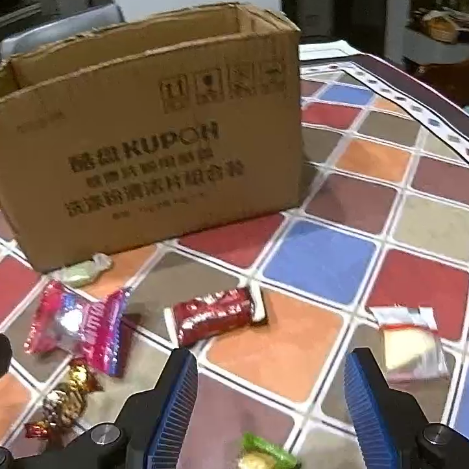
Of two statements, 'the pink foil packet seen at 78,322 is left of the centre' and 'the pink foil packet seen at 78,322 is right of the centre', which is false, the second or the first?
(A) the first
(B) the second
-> (B)
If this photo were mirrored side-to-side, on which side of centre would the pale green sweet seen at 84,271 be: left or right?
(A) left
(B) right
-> (B)
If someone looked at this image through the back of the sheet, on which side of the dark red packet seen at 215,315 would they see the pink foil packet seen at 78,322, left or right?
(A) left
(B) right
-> (B)
